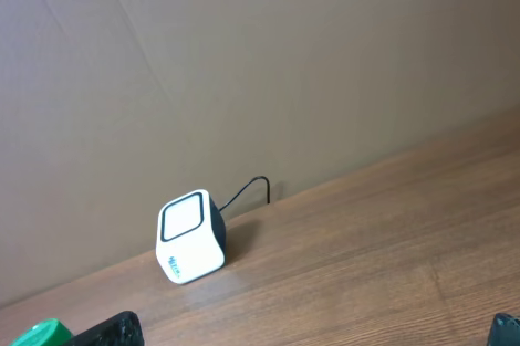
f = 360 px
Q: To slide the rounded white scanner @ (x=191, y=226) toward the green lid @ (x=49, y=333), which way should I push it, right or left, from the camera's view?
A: left
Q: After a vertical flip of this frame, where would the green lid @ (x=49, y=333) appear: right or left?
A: left
